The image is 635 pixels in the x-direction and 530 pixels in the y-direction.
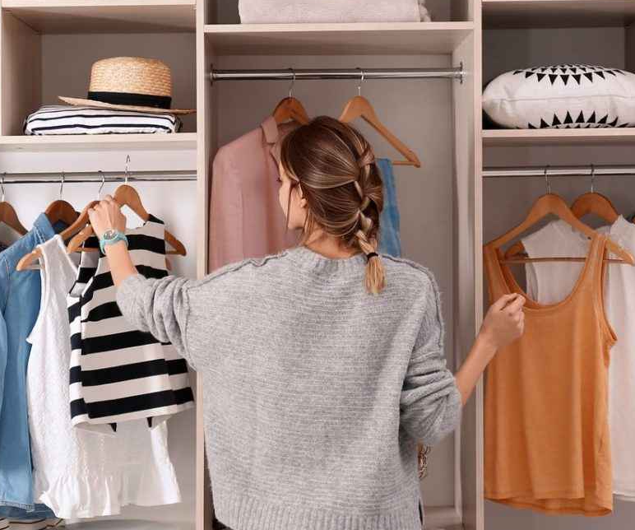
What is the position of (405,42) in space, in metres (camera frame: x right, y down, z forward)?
(0.23, -0.59, 2.45)

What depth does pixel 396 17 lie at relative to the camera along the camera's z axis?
2276 millimetres

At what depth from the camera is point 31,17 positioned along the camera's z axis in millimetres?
2424

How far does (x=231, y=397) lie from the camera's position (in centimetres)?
173

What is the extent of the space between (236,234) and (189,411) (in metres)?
0.72

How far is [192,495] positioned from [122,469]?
1.41 ft

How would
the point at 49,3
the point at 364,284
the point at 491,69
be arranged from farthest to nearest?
the point at 491,69 > the point at 49,3 > the point at 364,284

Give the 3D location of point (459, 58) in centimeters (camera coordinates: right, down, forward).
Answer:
(39, -56, 253)

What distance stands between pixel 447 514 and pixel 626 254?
34.2 inches

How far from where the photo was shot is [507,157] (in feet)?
8.93

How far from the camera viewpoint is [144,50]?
268cm

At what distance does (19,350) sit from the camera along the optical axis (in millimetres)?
2347

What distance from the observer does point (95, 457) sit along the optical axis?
92.4 inches

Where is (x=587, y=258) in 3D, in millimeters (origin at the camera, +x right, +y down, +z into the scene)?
(691, -17, 2409)

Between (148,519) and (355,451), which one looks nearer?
(355,451)

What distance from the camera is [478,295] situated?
2320 millimetres

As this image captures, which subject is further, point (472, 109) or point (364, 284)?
point (472, 109)

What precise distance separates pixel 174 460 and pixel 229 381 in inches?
45.2

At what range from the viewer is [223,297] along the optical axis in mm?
1707

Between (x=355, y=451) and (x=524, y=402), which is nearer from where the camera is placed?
(x=355, y=451)

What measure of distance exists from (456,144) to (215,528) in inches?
48.5

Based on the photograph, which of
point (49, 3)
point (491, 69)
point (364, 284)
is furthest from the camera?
point (491, 69)

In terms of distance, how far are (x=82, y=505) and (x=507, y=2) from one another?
1627mm
